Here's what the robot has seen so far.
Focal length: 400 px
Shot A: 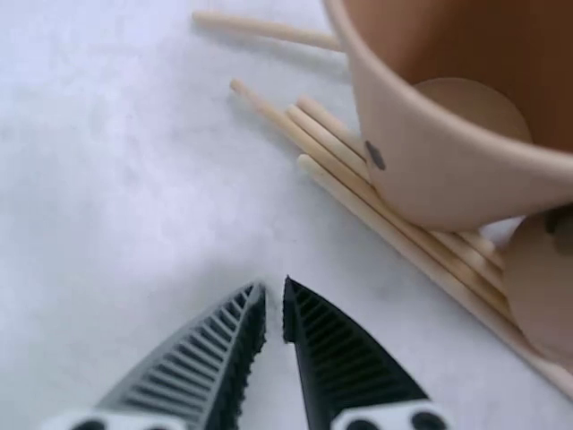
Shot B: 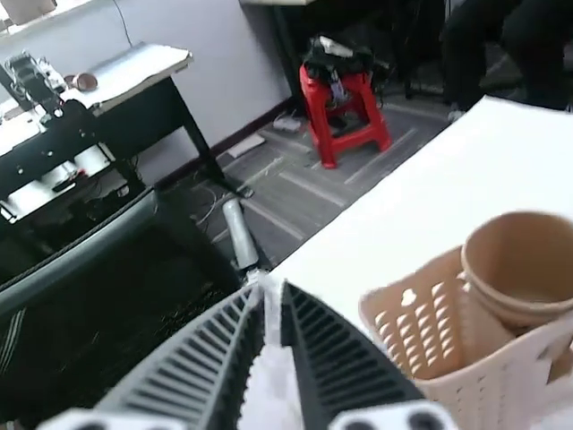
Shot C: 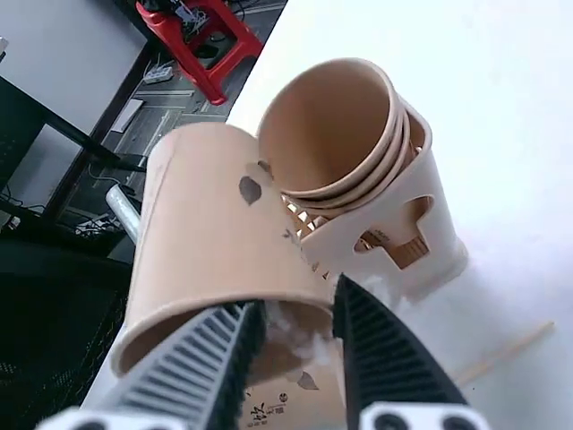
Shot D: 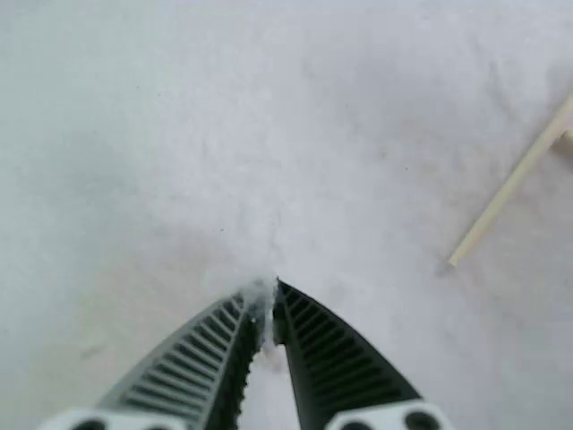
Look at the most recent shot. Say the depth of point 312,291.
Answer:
17.2 cm
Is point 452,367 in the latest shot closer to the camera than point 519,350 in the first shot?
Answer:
No
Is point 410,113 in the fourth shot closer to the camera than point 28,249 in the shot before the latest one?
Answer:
Yes
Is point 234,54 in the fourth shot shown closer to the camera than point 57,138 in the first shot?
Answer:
No
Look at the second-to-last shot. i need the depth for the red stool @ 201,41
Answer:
195.7 cm
